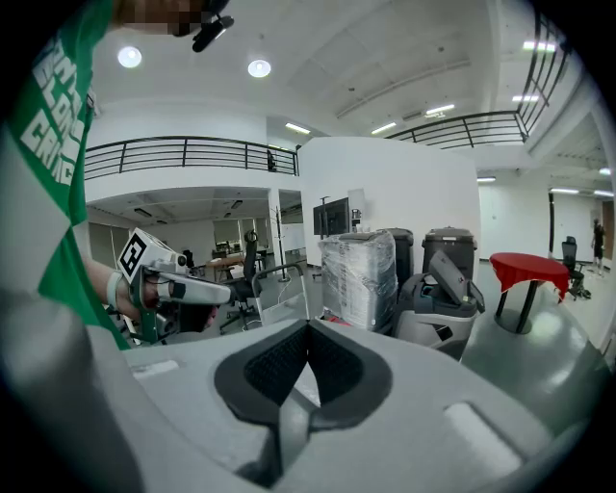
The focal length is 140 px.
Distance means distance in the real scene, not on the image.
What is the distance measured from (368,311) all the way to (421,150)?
2.449m

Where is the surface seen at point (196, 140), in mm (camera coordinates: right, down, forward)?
(-2662, -2619, 2445)

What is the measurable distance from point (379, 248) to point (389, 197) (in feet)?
5.476

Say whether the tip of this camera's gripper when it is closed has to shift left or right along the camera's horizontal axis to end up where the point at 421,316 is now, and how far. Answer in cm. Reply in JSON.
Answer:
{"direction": "right", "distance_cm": 72.0}

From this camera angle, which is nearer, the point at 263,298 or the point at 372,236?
the point at 372,236

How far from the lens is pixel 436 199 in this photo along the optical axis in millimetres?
1670

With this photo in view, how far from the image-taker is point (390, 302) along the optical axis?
1.207 m

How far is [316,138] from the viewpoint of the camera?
3.296 meters

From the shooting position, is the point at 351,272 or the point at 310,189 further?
the point at 310,189

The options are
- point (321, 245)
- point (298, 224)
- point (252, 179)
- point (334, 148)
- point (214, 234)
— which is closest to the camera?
point (321, 245)

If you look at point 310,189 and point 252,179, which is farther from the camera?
point 310,189

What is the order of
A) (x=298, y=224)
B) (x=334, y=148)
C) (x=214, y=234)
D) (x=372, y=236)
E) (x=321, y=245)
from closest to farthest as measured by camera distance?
(x=372, y=236) < (x=321, y=245) < (x=334, y=148) < (x=298, y=224) < (x=214, y=234)

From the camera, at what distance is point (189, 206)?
13.066 ft

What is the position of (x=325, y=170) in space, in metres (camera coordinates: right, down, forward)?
(0.401, -1.936, 3.274)

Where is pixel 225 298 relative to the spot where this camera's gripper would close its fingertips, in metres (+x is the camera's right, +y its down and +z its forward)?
(-0.107, 0.012, 0.072)

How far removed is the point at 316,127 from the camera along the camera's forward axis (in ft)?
14.955

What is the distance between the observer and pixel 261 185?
3444 mm

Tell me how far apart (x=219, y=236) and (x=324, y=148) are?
5.694m

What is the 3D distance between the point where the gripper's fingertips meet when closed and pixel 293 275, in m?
3.732

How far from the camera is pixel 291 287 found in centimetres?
300.2

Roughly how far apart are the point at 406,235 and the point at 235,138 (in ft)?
14.659

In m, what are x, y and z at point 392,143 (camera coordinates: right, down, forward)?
(1.417, -1.826, 1.971)

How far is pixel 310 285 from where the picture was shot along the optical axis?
3013 mm

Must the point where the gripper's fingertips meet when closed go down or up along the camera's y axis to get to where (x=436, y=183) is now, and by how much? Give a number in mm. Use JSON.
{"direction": "up", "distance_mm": 1034}

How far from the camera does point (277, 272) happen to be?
3.859 metres

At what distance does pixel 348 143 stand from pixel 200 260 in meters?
7.145

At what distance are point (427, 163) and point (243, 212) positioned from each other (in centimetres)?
659.9
